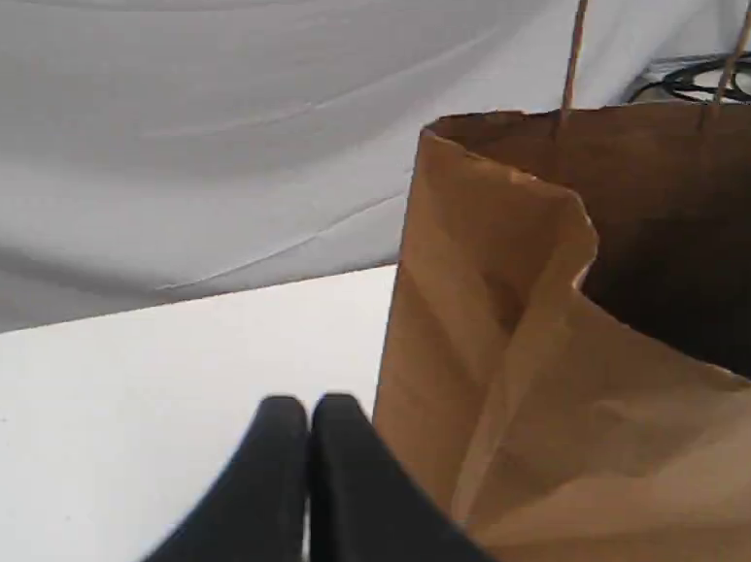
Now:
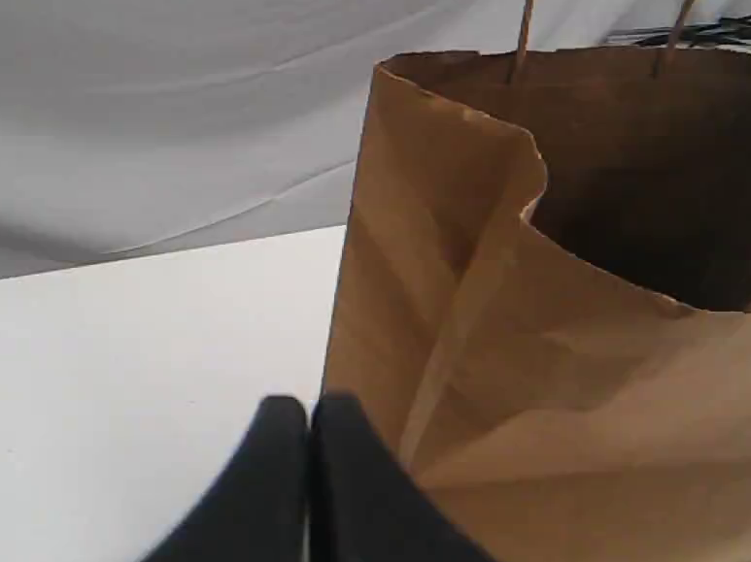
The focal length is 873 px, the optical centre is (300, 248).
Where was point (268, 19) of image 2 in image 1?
[308, 58]
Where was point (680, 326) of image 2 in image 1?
[736, 398]
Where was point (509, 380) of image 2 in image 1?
[563, 446]
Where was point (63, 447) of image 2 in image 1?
[116, 496]
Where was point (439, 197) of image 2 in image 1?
[487, 257]
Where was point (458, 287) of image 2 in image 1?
[508, 347]
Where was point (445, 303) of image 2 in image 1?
[495, 361]
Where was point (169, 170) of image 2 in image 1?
[212, 207]
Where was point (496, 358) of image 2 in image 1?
[550, 425]
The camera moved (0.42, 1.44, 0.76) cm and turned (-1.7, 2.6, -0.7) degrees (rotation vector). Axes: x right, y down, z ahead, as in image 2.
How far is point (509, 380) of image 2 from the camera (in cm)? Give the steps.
Same point in image 1: (563, 446)
Lens distortion: small
Without the rotation = (563, 446) rotated by (1.7, -2.6, 0.7) degrees = (517, 420)
Disparity in y = 420 − 380 = 40 px
Pixels from centre = 420 − 248 = 172 px
Depth = (focal length × move down − pixels from centre × move ahead) ÷ disparity = (873 × 1.44 − 172 × 0.76) ÷ 40 = (1257.12 − 130.72) ÷ 40 = 1126.4 ÷ 40 = 28.2 cm
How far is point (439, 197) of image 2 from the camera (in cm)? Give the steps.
Same point in image 1: (487, 257)
Lens distortion: small
Without the rotation = (487, 257) rotated by (1.7, -2.6, 0.7) degrees = (446, 233)
Disparity in y = 233 − 197 = 36 px
Pixels from centre = 233 − 248 = -15 px
Depth = (focal length × move down − pixels from centre × move ahead) ÷ disparity = (873 × 1.44 − (-15) × 0.76) ÷ 36 = (1257.12 − (-11.4)) ÷ 36 = 1268.52 ÷ 36 = 35.2 cm
